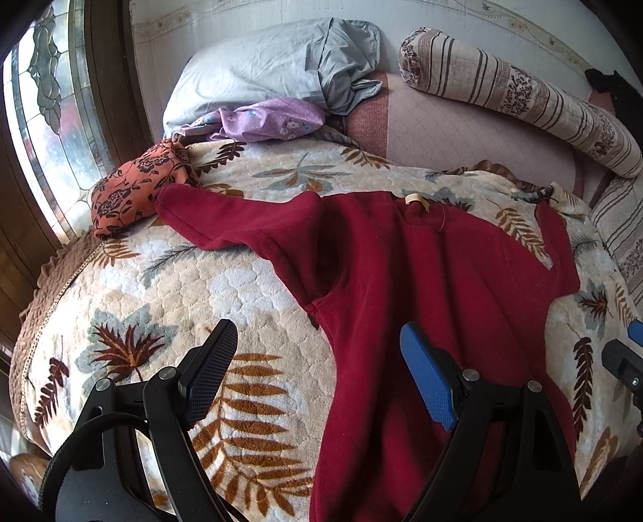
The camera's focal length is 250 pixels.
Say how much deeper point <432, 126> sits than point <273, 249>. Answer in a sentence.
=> I'd say 9.3 in.
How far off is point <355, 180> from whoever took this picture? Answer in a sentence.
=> It's 17.3 in away.
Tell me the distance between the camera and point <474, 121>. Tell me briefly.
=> Around 17.0 in.
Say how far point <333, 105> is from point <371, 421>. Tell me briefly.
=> roughly 23.5 in
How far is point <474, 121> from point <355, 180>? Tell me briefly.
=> Approximately 14.0 in.
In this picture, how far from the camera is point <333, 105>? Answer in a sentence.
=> The depth is 19.5 in.
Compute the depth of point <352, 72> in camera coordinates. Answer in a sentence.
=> It's roughly 18.5 in from the lens.
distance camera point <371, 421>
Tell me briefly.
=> 5.9 in, roughly.
